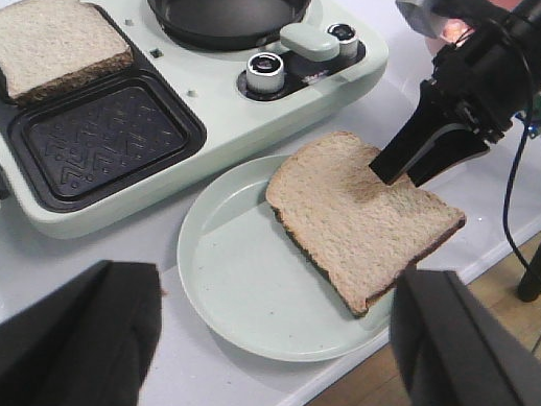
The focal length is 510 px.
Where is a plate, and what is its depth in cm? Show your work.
Position in the image: (252, 285)
Opposite edges: (206, 188), (335, 357)
Size in pixels = √((335 - 206)² + (357 - 188)²) = 213 px
Actual size ≈ 16.9 cm
Distance = focal length · actual size / size in pixels = 510 · 16.9 / 213 = 40.5 cm
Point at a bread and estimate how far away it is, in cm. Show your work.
Position in the image: (360, 228)
Opposite edges: (303, 147), (409, 264)
Size in pixels = √((409 - 303)² + (264 - 147)²) = 158 px
Actual size ≈ 13.1 cm
Distance = focal length · actual size / size in pixels = 510 · 13.1 / 158 = 42.3 cm
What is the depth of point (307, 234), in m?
0.40
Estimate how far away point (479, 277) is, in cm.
41.3
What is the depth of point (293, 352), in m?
0.36
